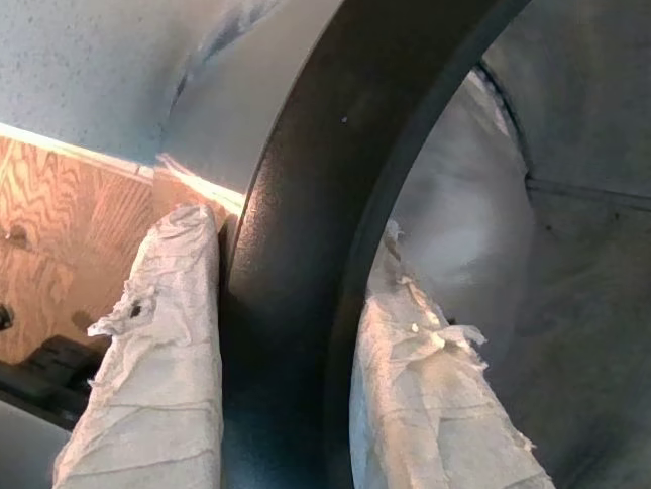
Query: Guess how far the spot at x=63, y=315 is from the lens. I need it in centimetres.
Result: 77.5 cm.
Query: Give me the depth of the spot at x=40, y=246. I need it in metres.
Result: 0.779 m.
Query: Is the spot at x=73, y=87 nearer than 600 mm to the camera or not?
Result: yes
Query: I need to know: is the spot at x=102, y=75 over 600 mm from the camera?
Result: no
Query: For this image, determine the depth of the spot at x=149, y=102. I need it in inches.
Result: Depth: 18.3 in.
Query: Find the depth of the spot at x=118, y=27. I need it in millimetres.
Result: Approximately 387 mm.
